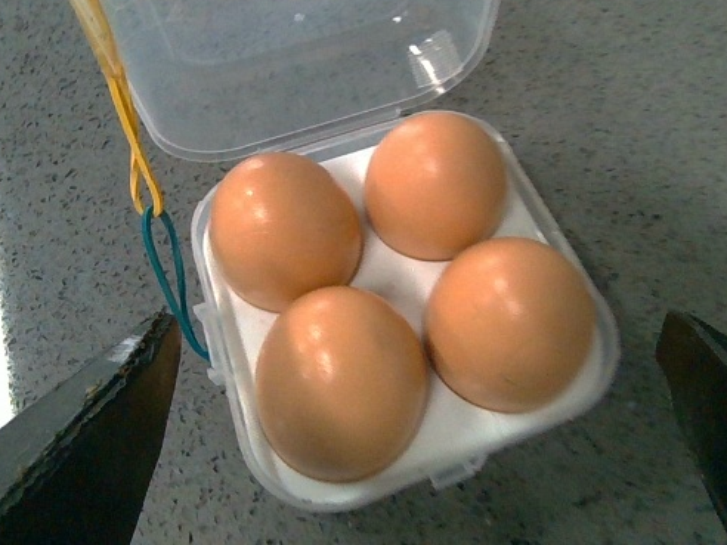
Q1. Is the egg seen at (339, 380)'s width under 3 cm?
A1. No

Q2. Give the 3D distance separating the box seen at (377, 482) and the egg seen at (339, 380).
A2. Approximately 3.1 cm.

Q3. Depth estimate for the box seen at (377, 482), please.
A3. The box seen at (377, 482) sits about 13.8 cm away.

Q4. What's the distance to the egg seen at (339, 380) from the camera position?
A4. I'd say 12.7 cm.

